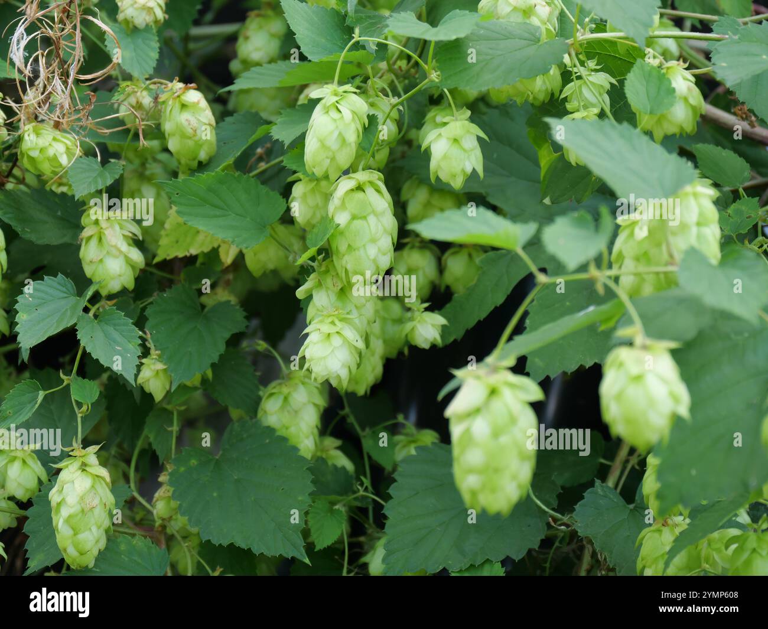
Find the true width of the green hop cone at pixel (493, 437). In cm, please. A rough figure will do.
Approx. 2 cm.
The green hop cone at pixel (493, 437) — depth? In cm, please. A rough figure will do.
Approx. 34 cm.
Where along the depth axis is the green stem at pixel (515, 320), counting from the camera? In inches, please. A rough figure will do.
Approx. 13 in.
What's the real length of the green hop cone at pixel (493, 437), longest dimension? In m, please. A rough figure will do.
Approx. 0.04 m.
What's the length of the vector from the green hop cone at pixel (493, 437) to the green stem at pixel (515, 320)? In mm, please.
Approx. 34 mm.
